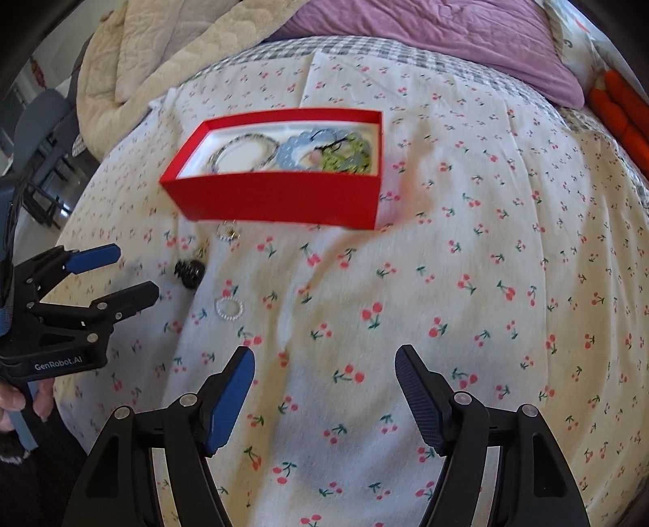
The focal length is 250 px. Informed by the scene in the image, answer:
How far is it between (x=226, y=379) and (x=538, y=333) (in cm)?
21.2

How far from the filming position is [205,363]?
0.527ft

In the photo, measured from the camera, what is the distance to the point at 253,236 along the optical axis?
0.19 metres

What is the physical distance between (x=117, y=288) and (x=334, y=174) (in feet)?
0.78

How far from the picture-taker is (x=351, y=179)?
144 mm

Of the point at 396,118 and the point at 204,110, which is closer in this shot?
the point at 396,118

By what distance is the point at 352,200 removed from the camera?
0.533 feet

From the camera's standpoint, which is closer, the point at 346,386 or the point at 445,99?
the point at 346,386

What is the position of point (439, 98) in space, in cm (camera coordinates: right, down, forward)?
(15.1, -24.6, 23.6)

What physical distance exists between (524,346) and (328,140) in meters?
0.22

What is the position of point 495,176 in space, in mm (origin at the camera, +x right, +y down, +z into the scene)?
(170, -110, 191)

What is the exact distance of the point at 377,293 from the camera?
166mm

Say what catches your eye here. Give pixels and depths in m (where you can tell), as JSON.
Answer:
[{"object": "cherry-print cloth", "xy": [466, 264], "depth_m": 0.169}, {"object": "purple duvet", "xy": [425, 28]}, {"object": "clear ring", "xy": [227, 231]}, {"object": "blue bead bracelet", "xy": [299, 152]}, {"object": "white pearl ring", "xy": [228, 307]}, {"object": "red jewelry box", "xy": [279, 201], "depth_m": 0.174}]

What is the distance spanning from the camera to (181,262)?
189 millimetres

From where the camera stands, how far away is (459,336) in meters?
0.15

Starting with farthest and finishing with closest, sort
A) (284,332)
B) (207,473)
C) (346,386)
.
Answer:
(284,332) → (346,386) → (207,473)

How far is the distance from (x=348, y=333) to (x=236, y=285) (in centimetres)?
9.0

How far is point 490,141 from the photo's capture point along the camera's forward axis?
0.663 feet
